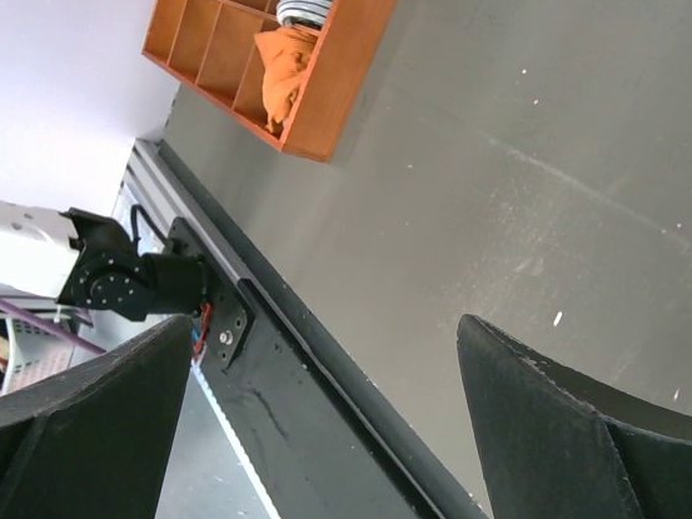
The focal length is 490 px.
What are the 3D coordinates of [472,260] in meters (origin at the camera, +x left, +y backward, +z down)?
(-0.078, -0.304, 0.001)

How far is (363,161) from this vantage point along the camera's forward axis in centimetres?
37.7

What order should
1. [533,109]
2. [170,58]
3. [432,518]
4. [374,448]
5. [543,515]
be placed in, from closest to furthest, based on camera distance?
[543,515], [533,109], [432,518], [374,448], [170,58]

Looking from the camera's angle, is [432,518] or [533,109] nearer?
[533,109]

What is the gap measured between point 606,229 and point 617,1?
0.119 metres

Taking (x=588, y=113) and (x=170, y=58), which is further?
(x=170, y=58)

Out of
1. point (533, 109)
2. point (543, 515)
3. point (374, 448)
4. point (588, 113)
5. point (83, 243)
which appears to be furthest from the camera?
point (83, 243)

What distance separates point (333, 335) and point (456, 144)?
0.560ft

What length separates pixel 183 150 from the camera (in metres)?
0.603

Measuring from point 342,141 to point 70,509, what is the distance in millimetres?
348

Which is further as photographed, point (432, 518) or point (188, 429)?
point (188, 429)

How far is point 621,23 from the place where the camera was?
253 mm

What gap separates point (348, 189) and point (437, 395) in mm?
169

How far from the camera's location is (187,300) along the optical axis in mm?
490

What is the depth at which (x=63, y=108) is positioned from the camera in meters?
0.638

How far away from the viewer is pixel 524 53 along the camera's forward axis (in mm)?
289

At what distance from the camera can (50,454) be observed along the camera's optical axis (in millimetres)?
72

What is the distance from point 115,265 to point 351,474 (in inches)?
10.39

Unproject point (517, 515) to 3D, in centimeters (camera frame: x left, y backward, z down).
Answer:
(-3.6, -10.3, 5.4)

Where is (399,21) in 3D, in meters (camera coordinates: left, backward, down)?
(-0.040, -0.361, -0.176)

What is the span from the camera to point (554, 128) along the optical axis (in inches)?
10.75

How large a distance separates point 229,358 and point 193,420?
0.361 ft

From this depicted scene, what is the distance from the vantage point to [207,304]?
0.498 m
